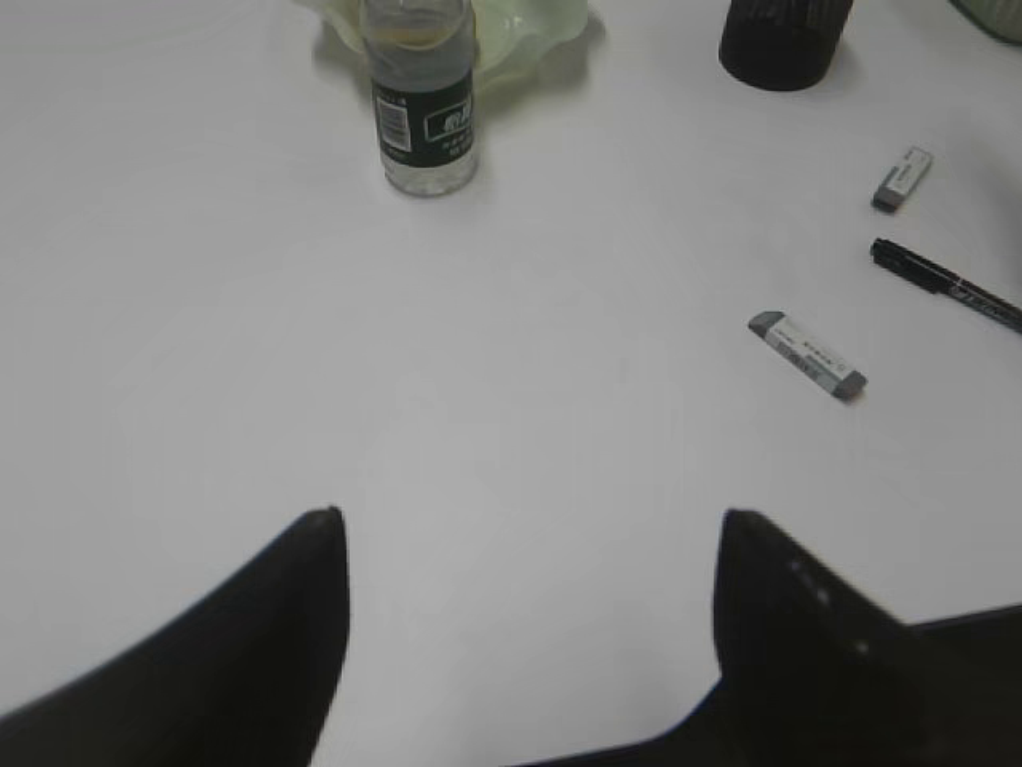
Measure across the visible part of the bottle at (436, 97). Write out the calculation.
Physical size ≈ 5.5 cm
Endpoints: (372, 98), (471, 97)
Size in the image = sqrt((471 - 372)^2 + (98 - 97)^2) = 99 px
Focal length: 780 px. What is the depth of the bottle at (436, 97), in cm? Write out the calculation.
Depth = focal length * physical size / size in the image = 780 * 5.5 / 99 = 43.3 cm
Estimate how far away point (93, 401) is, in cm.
39.8
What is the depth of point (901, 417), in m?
0.40
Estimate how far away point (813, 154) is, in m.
0.51
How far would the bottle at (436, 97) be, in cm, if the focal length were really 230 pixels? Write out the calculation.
Depth = focal length * physical size / size in the image = 230 * 5.5 / 99 = 12.8 cm
